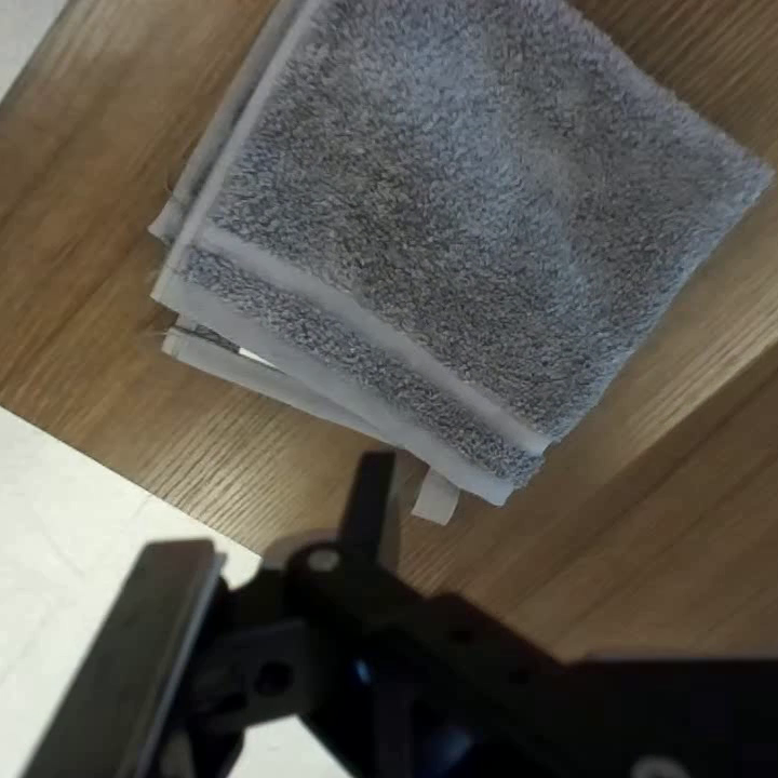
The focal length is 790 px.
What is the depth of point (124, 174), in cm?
28.7
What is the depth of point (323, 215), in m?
0.298
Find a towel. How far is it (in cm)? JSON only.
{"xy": [484, 216], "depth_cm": 30.8}
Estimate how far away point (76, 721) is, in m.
0.085
